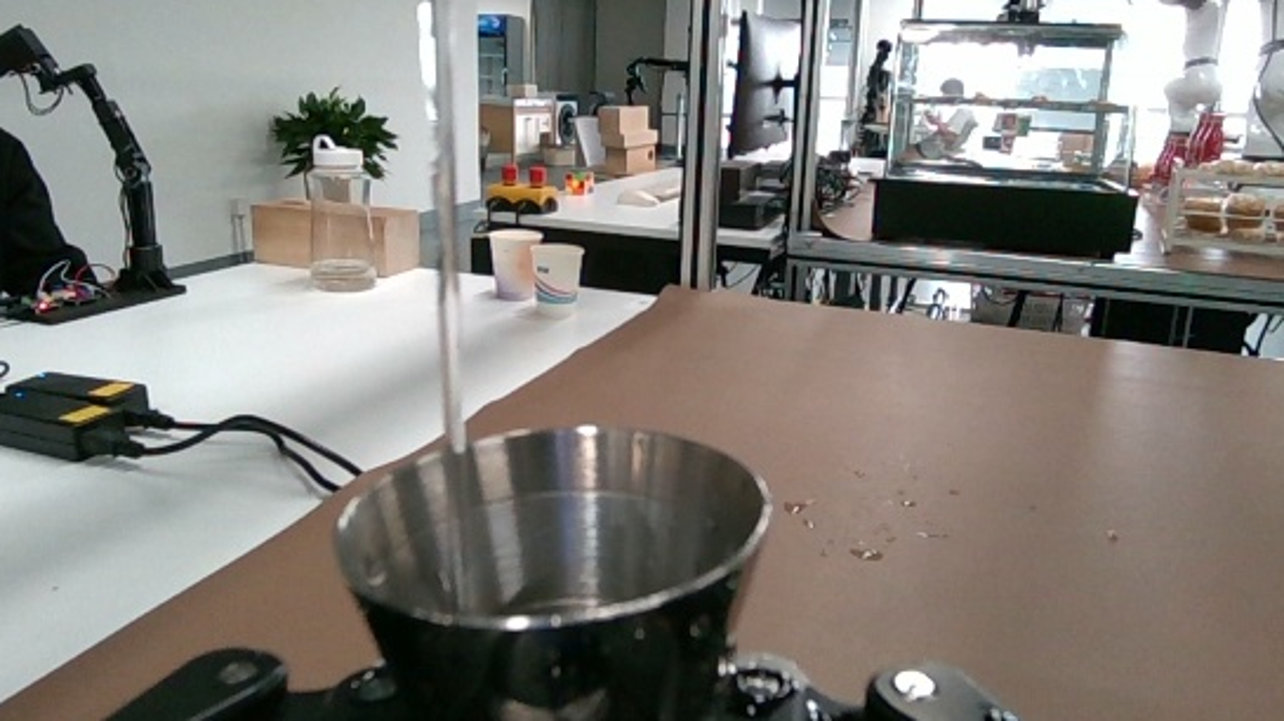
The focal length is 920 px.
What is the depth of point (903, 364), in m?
1.00
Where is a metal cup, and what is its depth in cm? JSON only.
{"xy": [545, 576], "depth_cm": 11.8}
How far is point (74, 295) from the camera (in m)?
1.12
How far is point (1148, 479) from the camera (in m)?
0.72
